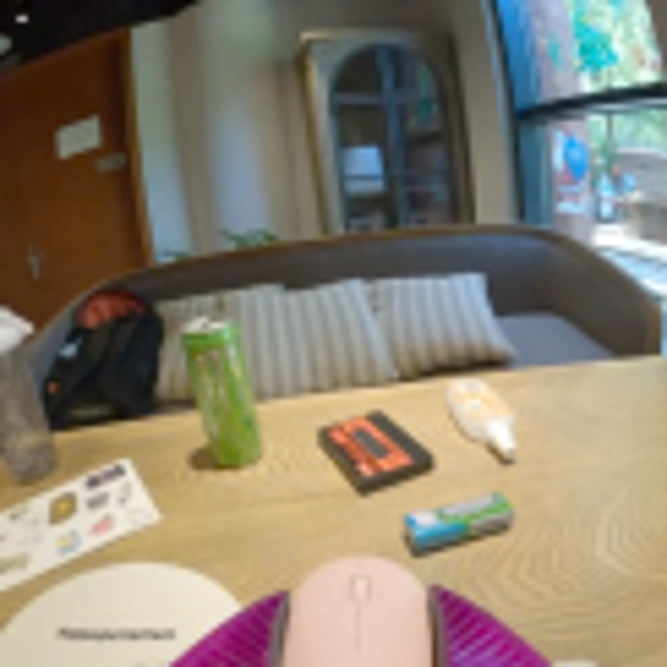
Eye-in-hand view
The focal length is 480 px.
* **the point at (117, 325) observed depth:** 146 cm.
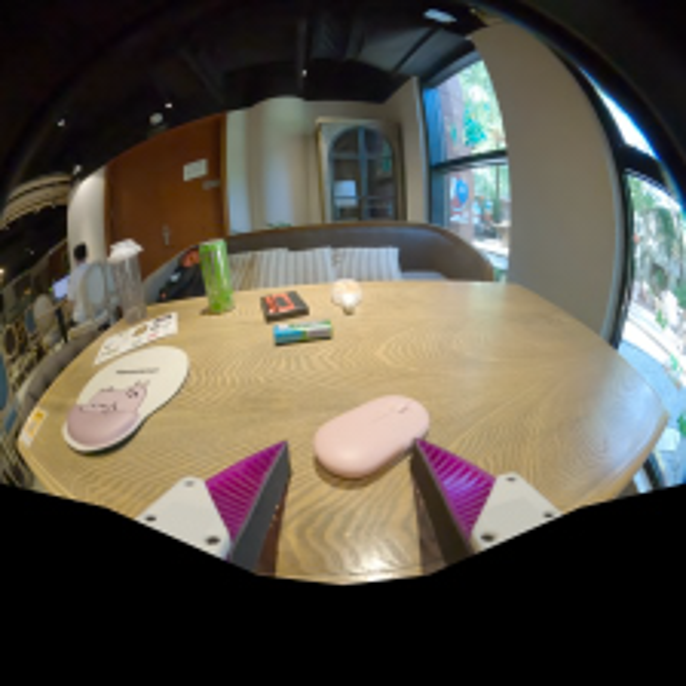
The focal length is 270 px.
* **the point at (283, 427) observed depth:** 24 cm.
